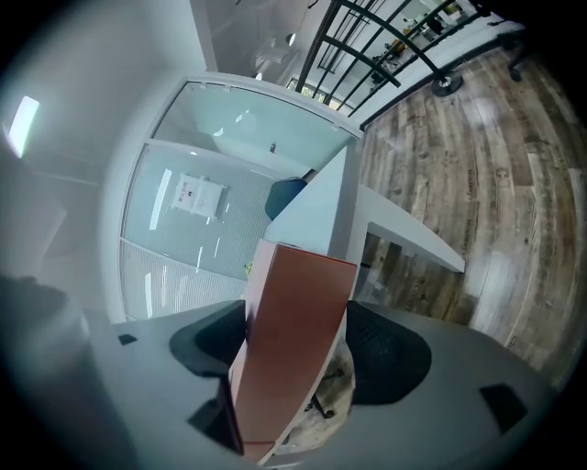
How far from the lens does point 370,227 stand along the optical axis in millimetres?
196

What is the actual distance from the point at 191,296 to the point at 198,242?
626 mm

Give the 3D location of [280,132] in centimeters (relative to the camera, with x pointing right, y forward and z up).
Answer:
(-15.4, 169.6, 144.0)

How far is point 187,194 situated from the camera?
1138 millimetres

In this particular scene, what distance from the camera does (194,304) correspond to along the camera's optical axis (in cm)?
126.3

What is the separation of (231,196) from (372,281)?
141.5cm

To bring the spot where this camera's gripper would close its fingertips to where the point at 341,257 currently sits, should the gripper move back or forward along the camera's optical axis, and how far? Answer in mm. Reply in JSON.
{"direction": "forward", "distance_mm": 34}

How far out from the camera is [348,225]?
144mm

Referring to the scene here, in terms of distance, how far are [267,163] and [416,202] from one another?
2515mm

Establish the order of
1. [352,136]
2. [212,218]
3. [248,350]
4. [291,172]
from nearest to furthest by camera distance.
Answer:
1. [248,350]
2. [212,218]
3. [352,136]
4. [291,172]

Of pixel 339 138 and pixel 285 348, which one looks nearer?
pixel 285 348

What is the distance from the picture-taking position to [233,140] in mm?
1969

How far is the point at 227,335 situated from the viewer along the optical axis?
0.06 m

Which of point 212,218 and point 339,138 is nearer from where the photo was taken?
point 212,218

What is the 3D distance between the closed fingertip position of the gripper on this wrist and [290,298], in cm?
3.2

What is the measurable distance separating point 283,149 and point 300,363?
2433 millimetres

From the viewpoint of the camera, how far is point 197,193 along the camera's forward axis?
3.805 feet

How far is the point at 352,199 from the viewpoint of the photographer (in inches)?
5.82

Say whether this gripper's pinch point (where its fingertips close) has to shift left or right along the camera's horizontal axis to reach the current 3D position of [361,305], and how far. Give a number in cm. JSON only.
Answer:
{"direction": "right", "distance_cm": 4.9}

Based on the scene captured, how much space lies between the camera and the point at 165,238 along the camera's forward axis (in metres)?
1.14

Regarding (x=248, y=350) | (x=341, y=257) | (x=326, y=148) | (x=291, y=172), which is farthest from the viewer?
(x=291, y=172)

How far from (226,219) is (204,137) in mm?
1773

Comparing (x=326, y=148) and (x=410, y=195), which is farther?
(x=326, y=148)

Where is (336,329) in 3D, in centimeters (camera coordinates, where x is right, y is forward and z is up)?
(3.1, 8.3, -6.6)

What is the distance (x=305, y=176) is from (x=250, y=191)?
7.790 feet

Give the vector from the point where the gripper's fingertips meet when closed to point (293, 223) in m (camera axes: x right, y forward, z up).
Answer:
(0.013, 0.197, 0.077)

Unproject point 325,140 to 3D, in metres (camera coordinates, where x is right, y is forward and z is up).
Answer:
(0.473, 1.687, 1.305)
